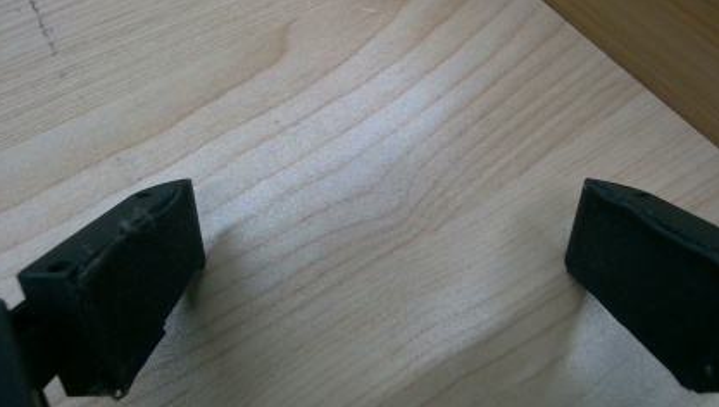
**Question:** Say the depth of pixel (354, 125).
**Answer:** I'd say 110 mm.

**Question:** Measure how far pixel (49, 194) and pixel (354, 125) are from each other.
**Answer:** I get 86 mm.

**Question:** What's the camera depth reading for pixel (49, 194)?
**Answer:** Pixel (49, 194) sits about 100 mm away.

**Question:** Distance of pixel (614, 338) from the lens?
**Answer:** About 88 mm from the camera.

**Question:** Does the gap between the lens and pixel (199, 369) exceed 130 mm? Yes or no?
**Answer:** no

